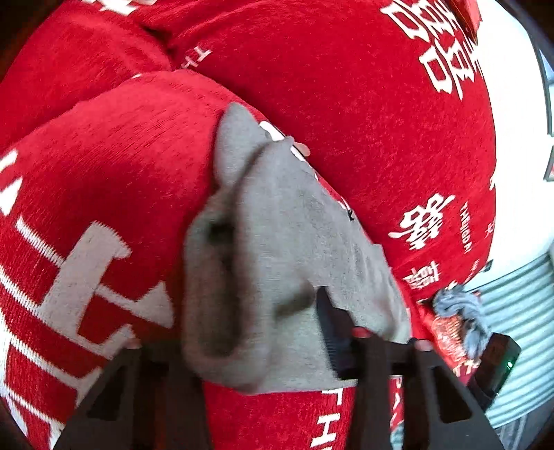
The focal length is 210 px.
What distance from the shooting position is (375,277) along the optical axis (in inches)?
11.16

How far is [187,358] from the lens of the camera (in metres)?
0.066

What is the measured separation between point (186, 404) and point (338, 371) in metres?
0.055

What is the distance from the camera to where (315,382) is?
110mm

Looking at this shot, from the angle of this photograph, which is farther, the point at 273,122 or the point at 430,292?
the point at 430,292

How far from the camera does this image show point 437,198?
1.339 feet

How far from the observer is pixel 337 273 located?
0.625ft

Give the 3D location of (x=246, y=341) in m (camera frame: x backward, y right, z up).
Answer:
(-0.075, -0.013, -0.040)

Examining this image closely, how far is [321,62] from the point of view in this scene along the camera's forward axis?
0.227 meters

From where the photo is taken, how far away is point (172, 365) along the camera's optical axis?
0.198ft

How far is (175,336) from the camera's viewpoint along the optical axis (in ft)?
0.278

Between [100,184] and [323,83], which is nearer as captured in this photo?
[100,184]

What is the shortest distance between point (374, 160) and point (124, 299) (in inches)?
15.47

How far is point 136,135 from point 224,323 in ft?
0.451

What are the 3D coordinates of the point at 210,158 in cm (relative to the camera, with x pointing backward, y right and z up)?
(-16.2, -5.6, 6.4)

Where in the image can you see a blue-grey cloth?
(461, 312)

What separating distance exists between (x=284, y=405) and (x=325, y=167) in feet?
1.210

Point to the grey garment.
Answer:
[277, 225]

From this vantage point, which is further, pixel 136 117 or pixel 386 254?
pixel 386 254
